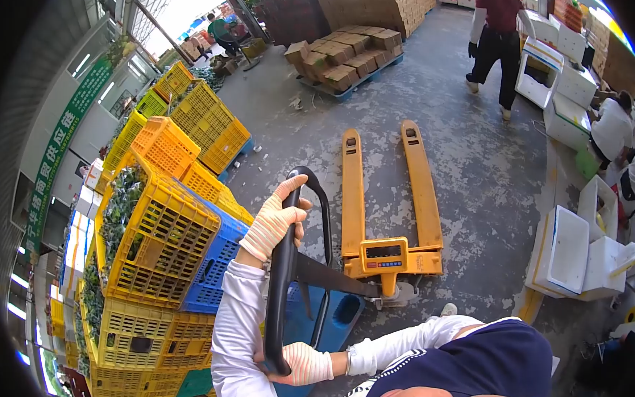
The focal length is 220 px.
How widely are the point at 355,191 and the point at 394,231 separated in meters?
0.405

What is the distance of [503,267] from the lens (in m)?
1.060

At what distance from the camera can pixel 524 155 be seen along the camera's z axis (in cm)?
128.1

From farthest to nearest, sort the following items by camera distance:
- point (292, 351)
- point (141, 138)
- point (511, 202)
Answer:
1. point (511, 202)
2. point (141, 138)
3. point (292, 351)

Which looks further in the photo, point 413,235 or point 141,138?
point 413,235

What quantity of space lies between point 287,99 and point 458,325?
298.6 cm

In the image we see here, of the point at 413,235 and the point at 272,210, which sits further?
the point at 413,235

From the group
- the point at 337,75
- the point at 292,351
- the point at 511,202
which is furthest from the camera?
the point at 337,75

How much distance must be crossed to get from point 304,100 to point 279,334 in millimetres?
2683

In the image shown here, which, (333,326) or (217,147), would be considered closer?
(333,326)

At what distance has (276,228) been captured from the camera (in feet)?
1.081

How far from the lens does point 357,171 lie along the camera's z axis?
1.688 meters

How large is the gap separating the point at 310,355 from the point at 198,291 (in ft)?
1.852

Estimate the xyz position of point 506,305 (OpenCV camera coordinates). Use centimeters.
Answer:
(125.8, 70.9, 95.5)

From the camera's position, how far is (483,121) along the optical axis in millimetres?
1555

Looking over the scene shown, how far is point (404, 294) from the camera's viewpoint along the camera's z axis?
106.1cm

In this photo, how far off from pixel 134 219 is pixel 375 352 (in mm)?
639

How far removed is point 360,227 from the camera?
150.7 cm

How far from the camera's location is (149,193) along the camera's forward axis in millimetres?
459

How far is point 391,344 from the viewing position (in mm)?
331

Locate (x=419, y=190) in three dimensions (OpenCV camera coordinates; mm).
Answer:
(708, -59, 1446)

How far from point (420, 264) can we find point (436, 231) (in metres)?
0.312

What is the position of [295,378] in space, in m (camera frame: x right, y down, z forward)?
(-0.041, 0.299, 0.282)
